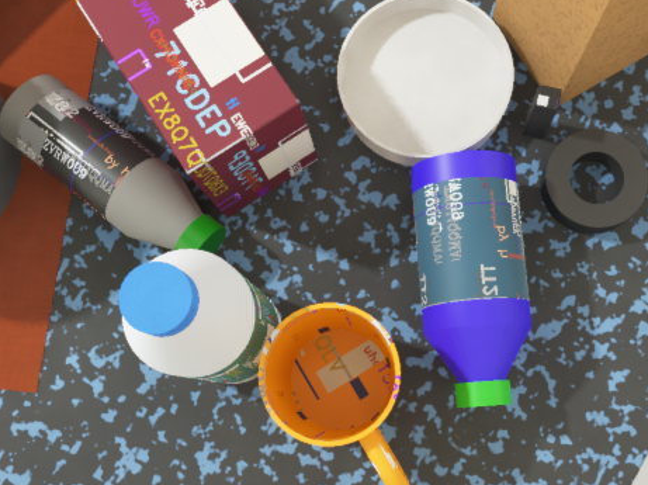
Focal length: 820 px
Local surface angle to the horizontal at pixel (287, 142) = 90 deg
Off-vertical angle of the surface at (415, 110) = 90 deg
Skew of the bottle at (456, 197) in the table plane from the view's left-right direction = 87 deg
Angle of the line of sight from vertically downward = 13 deg
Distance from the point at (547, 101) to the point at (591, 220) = 3 inches
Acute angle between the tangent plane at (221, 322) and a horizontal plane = 62 deg
